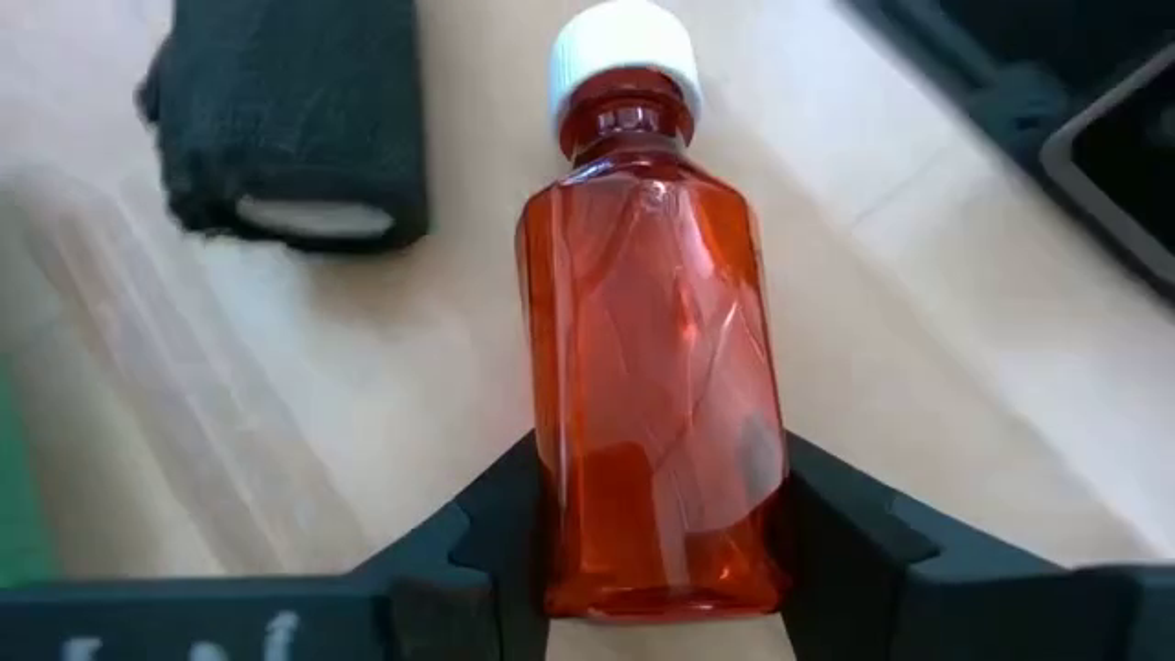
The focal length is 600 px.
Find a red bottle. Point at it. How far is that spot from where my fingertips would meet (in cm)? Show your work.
Where the fingertips would meet: pixel (647, 440), depth ≈ 11.0 cm
Red bottle: pixel (647, 368), depth ≈ 7.2 cm
Forward = object depth - fingertip depth = 7.2 - 11.0 = -3.8 cm
Right of the fingertips ≈ -0.4 cm
Down from the fingertips ≈ -1.5 cm
Straight-line distance = √(forward² + right² + down²) = √((-3.8)² + (-0.4)² + (-1.5)²) = 4.1 cm
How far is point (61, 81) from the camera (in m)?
0.12
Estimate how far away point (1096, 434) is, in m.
0.11
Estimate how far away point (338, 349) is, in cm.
10.7
